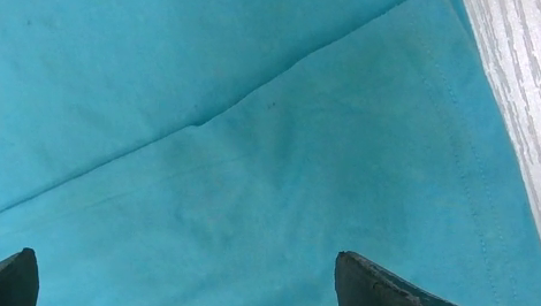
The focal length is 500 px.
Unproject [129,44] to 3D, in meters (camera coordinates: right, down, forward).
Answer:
(-0.059, -0.046, 0.206)

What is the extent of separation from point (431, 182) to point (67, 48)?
15.9 cm

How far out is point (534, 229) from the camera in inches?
7.32

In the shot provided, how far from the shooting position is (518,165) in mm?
183

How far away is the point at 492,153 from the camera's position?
18.3 centimetres

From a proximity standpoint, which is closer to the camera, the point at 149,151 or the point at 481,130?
the point at 481,130

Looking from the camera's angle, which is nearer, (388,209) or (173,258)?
(388,209)

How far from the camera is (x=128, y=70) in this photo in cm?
20.9

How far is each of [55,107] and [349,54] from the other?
13.1 cm

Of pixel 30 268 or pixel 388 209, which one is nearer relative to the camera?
pixel 30 268

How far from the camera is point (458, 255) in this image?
192mm

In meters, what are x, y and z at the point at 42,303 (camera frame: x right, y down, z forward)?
(-0.122, 0.080, 0.246)

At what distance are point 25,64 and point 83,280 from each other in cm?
10.8

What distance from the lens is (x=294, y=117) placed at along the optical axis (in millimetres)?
197

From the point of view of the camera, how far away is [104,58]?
0.688ft

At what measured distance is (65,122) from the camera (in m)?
0.22

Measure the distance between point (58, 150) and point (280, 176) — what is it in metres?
0.11

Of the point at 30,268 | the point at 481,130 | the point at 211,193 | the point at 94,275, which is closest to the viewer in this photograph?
the point at 30,268

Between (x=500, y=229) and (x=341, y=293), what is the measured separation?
7.5 centimetres

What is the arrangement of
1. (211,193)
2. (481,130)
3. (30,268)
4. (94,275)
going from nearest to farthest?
(30,268), (481,130), (211,193), (94,275)

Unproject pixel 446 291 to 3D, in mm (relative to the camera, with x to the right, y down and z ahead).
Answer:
(66, 53, 196)

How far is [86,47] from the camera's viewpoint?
210 millimetres

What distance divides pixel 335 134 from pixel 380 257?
5.2 cm
